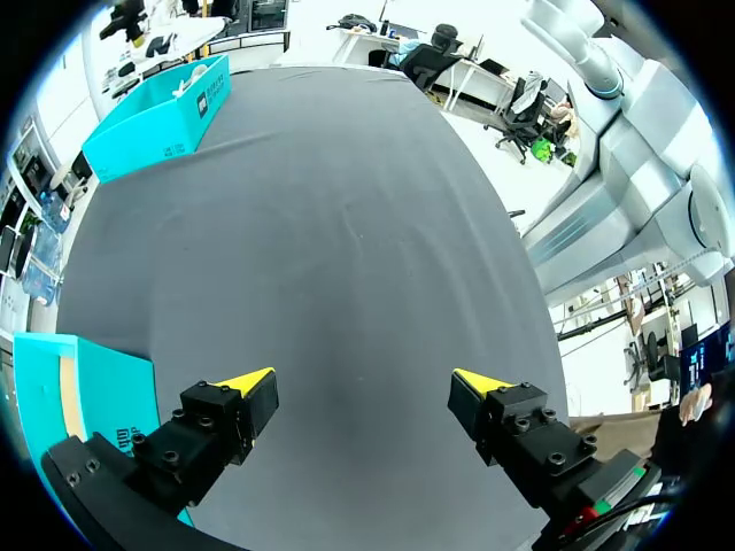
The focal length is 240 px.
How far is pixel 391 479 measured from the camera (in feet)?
0.722

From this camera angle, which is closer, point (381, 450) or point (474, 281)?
point (381, 450)

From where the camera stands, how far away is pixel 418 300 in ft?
1.062

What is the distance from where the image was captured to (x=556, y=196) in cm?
59.1

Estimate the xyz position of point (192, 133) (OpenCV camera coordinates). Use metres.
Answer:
(-0.349, -0.297, 0.326)

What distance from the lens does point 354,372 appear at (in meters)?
0.268

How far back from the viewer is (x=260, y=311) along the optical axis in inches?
10.73

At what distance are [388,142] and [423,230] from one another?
23.9 centimetres

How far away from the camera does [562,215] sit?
54.0 cm

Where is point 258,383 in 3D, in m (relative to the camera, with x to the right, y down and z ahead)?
(-0.043, 0.041, 0.085)

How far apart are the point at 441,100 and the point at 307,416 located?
355.3 centimetres

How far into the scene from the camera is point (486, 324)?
1.088 feet

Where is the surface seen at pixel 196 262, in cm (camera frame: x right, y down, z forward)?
(-23.2, -2.6, 27.5)

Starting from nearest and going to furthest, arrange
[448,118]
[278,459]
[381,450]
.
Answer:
[278,459], [381,450], [448,118]

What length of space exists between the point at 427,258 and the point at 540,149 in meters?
3.658

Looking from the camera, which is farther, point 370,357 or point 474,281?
point 474,281

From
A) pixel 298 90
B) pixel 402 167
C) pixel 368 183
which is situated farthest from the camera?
pixel 298 90

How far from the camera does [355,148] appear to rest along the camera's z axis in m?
0.431

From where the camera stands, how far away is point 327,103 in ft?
1.640

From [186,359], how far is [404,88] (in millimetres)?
958

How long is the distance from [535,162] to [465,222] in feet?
11.044

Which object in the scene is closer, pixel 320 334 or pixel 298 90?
pixel 320 334

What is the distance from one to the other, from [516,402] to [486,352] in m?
0.287
